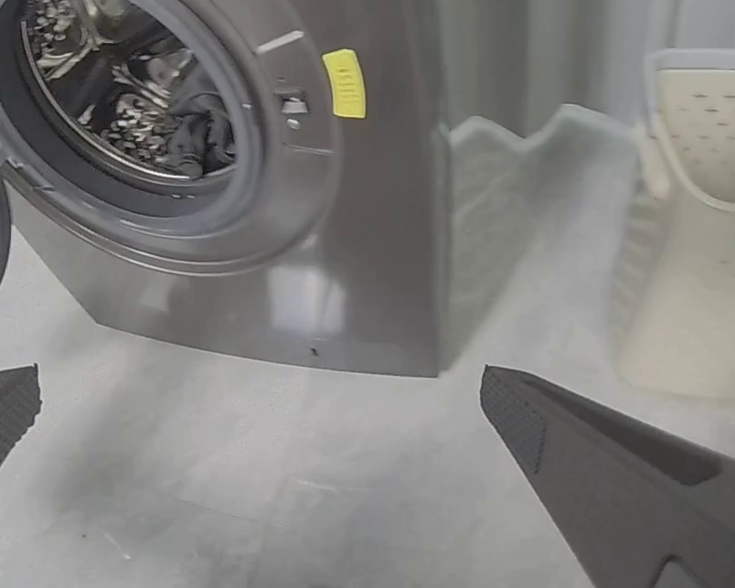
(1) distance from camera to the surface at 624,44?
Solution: 77.1 cm
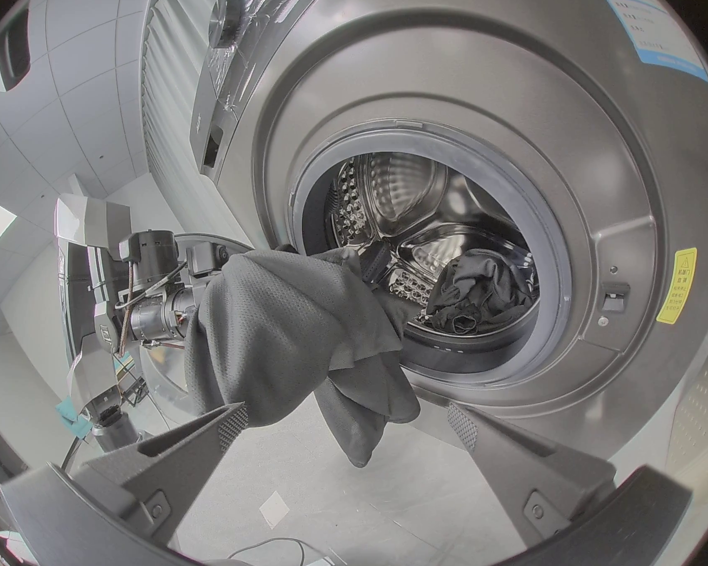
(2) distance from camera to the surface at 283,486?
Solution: 47.7 cm
